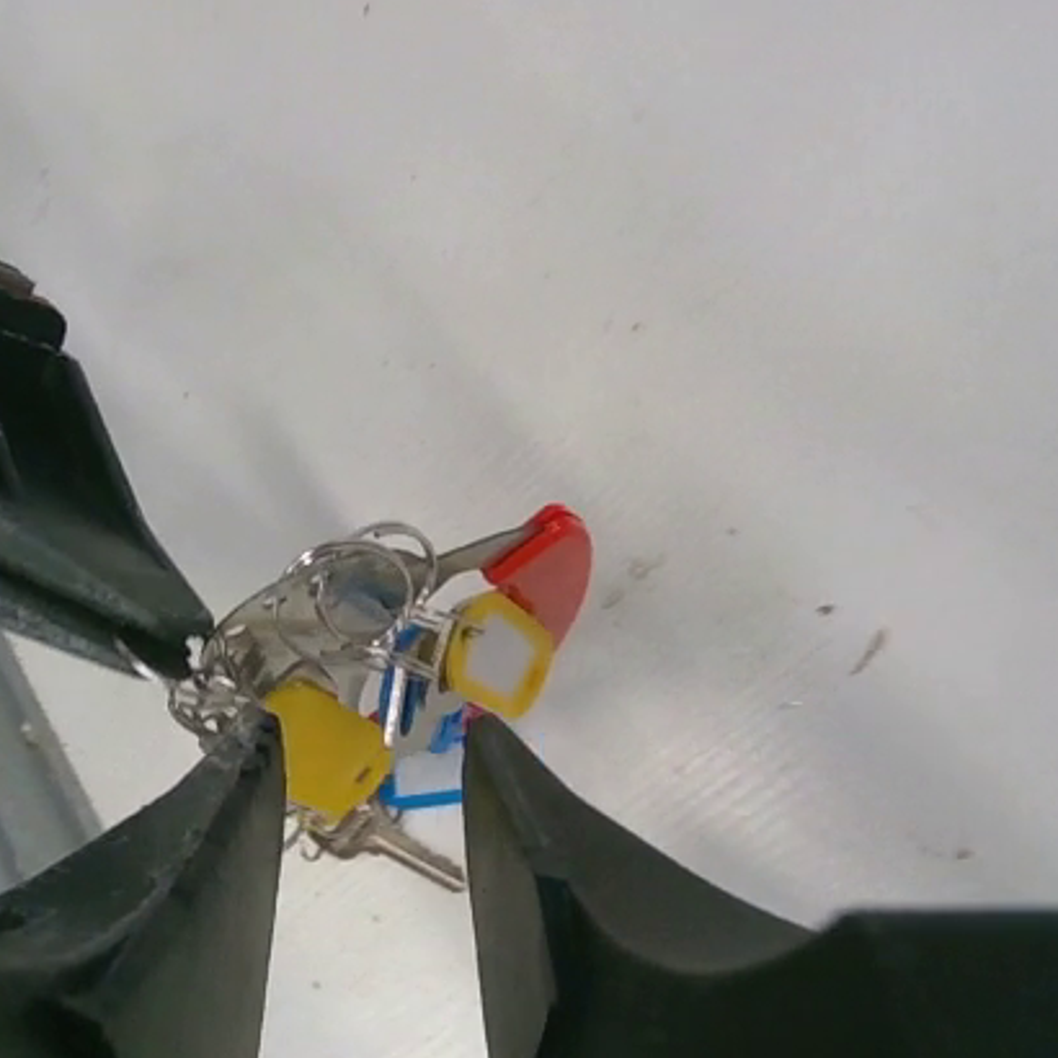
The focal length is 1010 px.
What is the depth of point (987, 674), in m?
0.264
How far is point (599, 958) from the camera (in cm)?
6.4
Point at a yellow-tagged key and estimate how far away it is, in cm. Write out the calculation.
Position in the image: (496, 661)
Edge pixels: (477, 703), (517, 608)
Size in the image = √((517 − 477)² + (703 − 608)²) = 103 px
Physical size ≈ 2.1 cm
Depth = focal length × physical size ÷ size in the image = 1010 × 2.1 ÷ 103 = 20.6 cm
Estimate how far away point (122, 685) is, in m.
0.374
